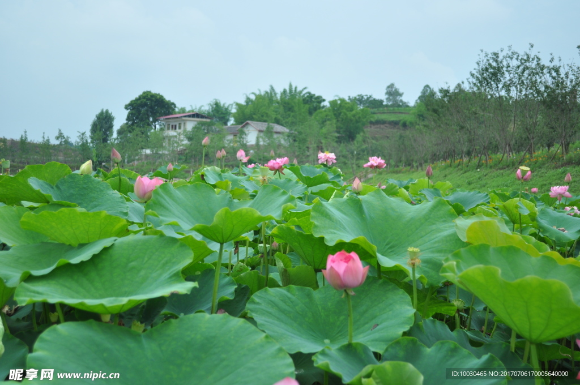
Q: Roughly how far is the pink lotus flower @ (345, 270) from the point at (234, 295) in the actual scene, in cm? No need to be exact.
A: About 32 cm, straight-line.
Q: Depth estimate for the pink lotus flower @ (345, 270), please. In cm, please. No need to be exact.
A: 120 cm or so.
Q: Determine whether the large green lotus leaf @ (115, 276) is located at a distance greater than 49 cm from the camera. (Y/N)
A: Y
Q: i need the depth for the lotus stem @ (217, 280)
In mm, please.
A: The camera is 1226 mm from the lotus stem @ (217, 280).
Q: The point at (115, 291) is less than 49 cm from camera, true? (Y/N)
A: N
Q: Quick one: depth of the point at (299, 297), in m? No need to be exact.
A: About 1.23 m from the camera.
